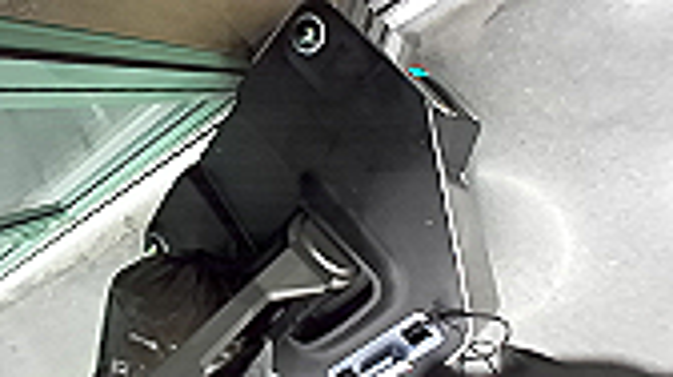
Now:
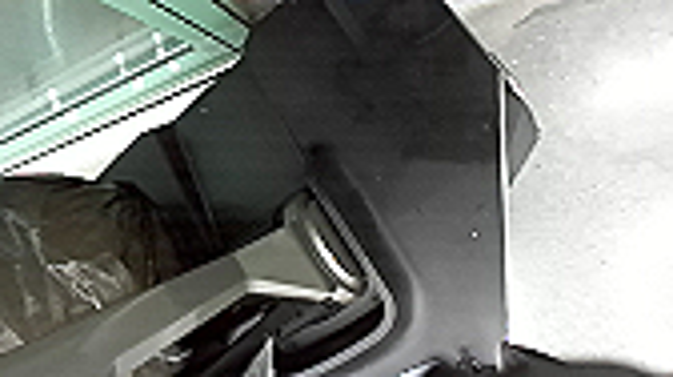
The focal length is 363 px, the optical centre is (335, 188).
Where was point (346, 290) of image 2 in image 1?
[340, 280]
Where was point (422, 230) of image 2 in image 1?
[391, 225]
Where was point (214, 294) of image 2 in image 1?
[247, 308]
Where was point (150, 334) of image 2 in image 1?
[216, 340]
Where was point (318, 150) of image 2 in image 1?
[306, 177]
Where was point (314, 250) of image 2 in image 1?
[310, 258]
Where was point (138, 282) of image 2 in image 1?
[204, 298]
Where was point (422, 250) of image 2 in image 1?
[393, 240]
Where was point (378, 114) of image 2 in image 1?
[344, 142]
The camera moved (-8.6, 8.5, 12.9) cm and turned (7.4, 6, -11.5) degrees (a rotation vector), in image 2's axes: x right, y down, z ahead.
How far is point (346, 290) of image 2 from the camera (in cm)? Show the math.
In image 1: (340, 280)
Lens distortion: small
Without the rotation = (340, 280) rotated by (-7.4, -6, 11.5) degrees = (277, 328)
Parallax in x = 277 - 346 = -69 px
Pixels from centre = 277 - 335 = -58 px
Depth = (focal length · move right - pixels from centre · move ahead) / parallax = (363 · (-8.6) - (-58) · 12.9) / (-69) = (-3121.8 - (-748.2)) / (-69) = -2373.6 / (-69) = 34.4 cm
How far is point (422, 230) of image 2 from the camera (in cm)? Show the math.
In image 1: (391, 225)
Lens distortion: small
Without the rotation = (391, 225) rotated by (-7.4, -6, 11.5) degrees = (340, 279)
Parallax in x = 340 - 422 = -82 px
Pixels from centre = 340 - 335 = 5 px
Depth = (focal length · move right - pixels from centre · move ahead) / parallax = (363 · (-8.6) - 5 · 12.9) / (-82) = (-3121.8 - 64.5) / (-82) = -3186.3 / (-82) = 38.9 cm
